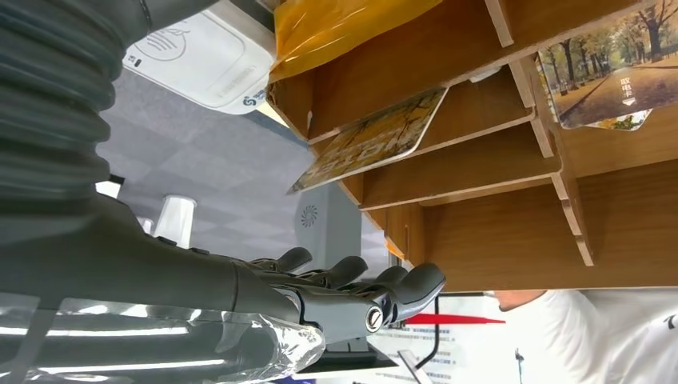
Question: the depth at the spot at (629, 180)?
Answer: 20.3cm.

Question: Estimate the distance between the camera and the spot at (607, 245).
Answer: 19.9cm.

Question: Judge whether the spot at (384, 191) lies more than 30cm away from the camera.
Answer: No.

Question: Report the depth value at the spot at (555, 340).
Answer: 62.3cm.

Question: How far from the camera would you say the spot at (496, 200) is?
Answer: 25.5cm.

